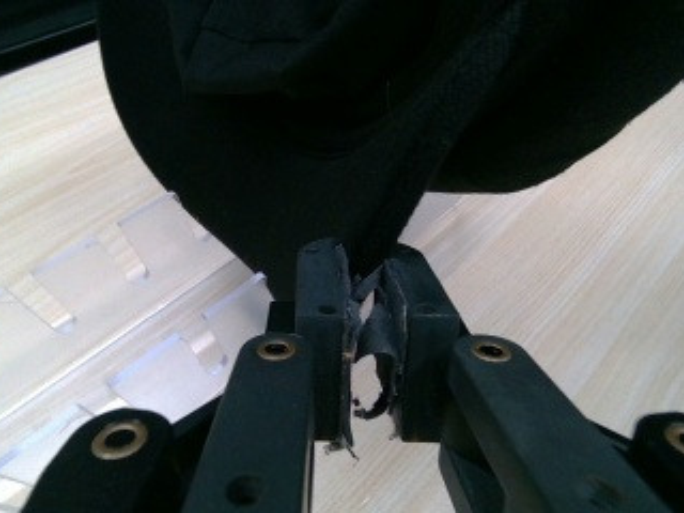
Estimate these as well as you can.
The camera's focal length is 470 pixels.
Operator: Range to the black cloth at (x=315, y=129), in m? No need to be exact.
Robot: 0.15 m.
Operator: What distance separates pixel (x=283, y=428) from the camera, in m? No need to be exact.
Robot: 0.06 m.
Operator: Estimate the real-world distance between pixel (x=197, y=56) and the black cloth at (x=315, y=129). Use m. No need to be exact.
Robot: 0.05 m.
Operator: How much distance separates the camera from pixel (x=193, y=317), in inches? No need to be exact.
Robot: 10 in.
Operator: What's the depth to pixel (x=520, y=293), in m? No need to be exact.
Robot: 0.26 m.
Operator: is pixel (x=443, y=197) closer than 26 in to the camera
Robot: Yes.
